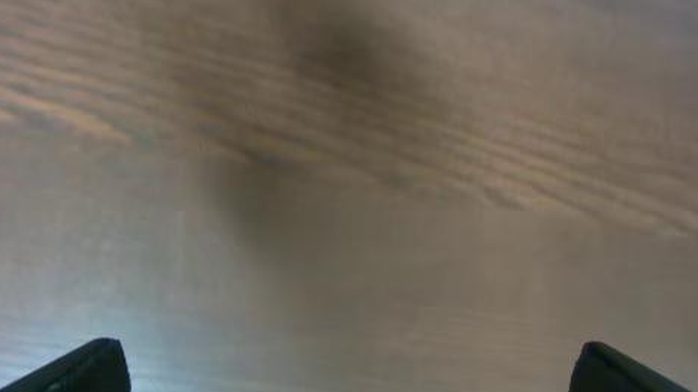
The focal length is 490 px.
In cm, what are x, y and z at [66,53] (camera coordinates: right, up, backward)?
(-16.7, 8.4, -28.3)

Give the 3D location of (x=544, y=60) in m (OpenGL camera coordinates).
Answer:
(0.159, 0.110, -0.393)

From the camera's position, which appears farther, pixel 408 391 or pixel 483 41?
pixel 483 41

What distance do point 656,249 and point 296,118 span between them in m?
0.313

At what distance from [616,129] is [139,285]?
0.381 meters

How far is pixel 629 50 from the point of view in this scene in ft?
1.390

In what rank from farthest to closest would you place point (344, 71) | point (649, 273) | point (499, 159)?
1. point (649, 273)
2. point (499, 159)
3. point (344, 71)

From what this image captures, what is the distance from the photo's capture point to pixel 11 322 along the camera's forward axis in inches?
10.01

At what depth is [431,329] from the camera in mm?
326

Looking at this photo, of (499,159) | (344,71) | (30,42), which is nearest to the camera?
(30,42)

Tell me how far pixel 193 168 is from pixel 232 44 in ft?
0.284

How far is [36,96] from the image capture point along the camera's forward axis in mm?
275

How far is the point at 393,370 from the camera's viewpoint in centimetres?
31.4

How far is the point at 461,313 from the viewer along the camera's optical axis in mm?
335

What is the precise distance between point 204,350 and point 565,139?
1.011 feet

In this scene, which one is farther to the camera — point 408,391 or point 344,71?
point 344,71

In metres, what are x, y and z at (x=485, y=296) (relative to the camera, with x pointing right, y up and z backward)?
(0.096, -0.071, -0.343)

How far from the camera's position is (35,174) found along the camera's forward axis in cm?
26.8

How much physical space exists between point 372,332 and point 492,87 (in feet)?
0.670

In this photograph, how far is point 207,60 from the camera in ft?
1.012

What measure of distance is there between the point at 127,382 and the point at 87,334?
0.644 ft

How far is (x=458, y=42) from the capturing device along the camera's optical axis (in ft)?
1.214

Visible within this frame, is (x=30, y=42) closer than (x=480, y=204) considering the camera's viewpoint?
Yes
